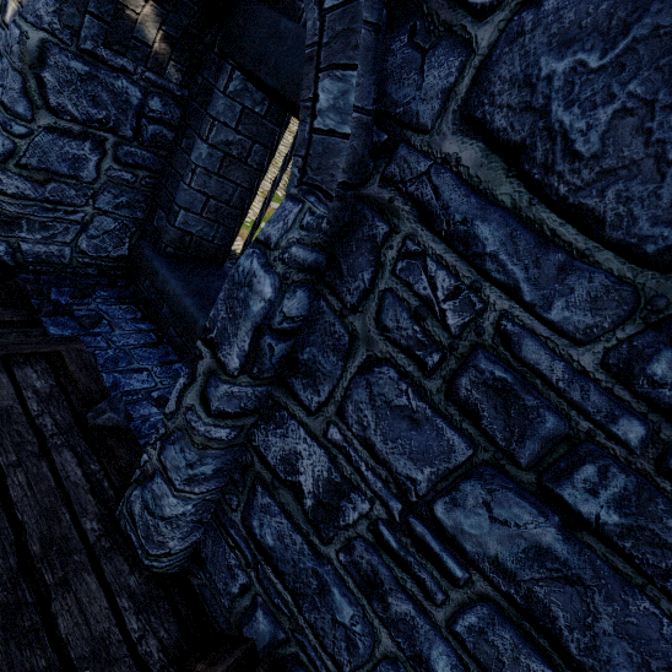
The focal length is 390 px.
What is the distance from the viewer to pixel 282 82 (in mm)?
3069

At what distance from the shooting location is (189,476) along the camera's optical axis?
7.02 ft

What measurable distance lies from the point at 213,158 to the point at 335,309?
9.41 ft

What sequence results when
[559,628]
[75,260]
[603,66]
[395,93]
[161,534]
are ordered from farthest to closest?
1. [75,260]
2. [161,534]
3. [395,93]
4. [559,628]
5. [603,66]

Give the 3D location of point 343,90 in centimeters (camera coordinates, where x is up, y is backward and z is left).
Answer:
(97, -154, -3)

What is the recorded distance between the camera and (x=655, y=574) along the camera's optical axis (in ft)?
3.66

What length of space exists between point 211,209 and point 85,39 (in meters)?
1.54

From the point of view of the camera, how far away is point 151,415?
360 centimetres

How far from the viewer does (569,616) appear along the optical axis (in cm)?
127

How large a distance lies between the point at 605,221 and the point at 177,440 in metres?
2.13

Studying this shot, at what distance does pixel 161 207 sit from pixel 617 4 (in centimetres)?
424

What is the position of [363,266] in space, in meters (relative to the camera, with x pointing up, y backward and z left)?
(0.29, -1.66, -0.12)

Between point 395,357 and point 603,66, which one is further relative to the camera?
point 395,357

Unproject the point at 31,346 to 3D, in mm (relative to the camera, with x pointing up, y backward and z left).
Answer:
(-85, -3430, 2538)

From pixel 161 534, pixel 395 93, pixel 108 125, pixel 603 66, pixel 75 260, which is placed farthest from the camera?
pixel 75 260

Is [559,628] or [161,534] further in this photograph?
[161,534]

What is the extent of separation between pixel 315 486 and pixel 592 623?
3.82ft

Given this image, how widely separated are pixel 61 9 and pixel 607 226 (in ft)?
13.1

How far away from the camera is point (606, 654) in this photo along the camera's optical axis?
121 centimetres

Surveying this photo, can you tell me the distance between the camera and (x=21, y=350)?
3.36 metres

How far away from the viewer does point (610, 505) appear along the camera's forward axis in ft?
3.85

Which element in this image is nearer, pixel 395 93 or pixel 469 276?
pixel 469 276

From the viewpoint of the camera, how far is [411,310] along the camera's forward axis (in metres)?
1.54
